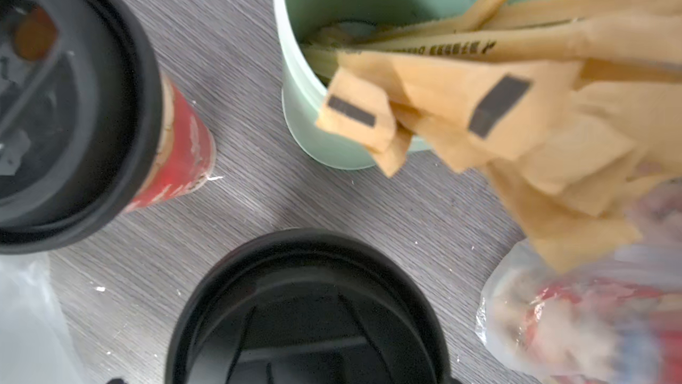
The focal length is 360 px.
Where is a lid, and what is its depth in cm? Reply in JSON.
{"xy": [306, 362], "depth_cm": 9.8}
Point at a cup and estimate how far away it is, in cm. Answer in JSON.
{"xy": [26, 125], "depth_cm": 10.0}
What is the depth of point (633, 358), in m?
0.150
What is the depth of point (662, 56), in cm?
7.6
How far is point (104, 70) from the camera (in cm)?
10.1
